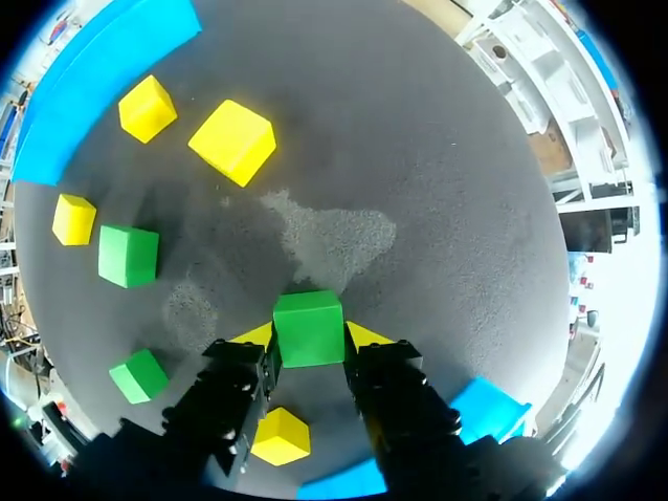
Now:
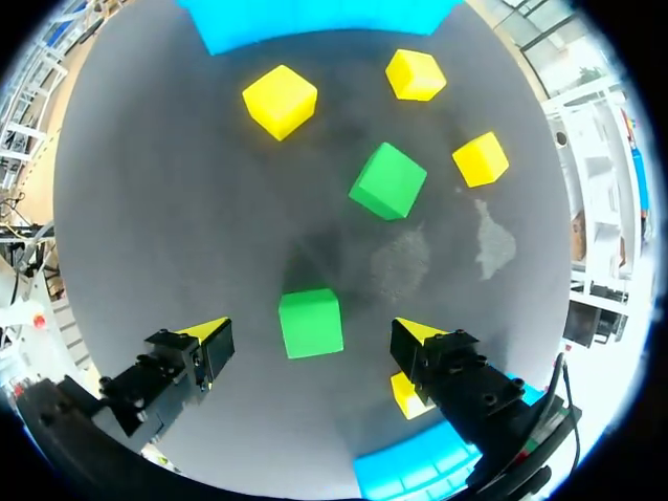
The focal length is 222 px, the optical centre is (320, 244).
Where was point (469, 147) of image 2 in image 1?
[203, 142]
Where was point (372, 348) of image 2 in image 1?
hidden
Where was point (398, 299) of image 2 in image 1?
[203, 352]
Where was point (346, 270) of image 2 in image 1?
[151, 334]
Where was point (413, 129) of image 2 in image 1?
[160, 165]
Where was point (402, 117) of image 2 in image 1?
[150, 160]
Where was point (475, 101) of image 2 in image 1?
[254, 61]
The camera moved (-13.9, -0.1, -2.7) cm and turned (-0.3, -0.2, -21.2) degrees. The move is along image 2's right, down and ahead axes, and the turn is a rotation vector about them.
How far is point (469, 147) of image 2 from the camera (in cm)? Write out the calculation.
In image 1: (203, 142)
Lens distortion: too large to triangulate
Depth ≈ 11.7 cm
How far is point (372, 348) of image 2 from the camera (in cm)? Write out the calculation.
In image 1: hidden, so can't triangulate
Depth ≈ 13.6 cm
